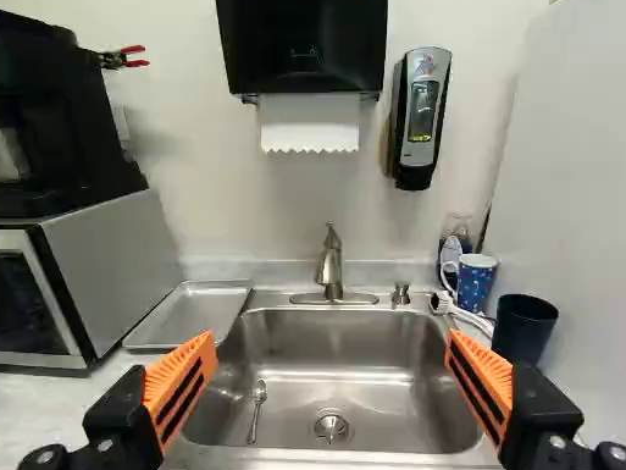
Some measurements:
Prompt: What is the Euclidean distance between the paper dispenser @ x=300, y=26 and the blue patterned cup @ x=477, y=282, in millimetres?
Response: 663 millimetres

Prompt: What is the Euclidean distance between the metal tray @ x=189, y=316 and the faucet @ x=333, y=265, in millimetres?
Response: 437 millimetres

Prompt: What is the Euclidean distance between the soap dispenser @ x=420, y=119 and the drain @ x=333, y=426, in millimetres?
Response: 773 millimetres

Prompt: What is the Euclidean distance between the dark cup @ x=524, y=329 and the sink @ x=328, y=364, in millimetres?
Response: 528 millimetres

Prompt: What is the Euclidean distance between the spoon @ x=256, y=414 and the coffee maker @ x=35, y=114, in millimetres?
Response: 786 millimetres

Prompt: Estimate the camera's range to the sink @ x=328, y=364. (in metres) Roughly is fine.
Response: 0.86 metres

